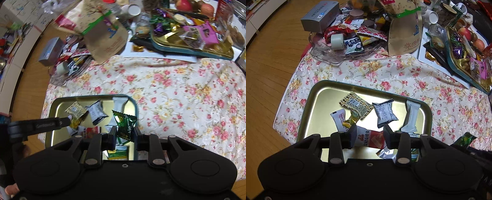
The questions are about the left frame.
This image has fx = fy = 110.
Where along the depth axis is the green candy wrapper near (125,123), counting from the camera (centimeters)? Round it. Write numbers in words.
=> Fourteen centimetres.
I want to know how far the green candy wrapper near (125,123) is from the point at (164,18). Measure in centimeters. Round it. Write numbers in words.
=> Thirty-five centimetres.
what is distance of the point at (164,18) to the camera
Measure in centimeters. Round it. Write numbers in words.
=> Twenty-eight centimetres.
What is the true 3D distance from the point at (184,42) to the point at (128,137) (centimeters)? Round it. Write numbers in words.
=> Thirty centimetres.
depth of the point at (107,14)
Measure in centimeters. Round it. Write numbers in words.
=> Thirty centimetres.
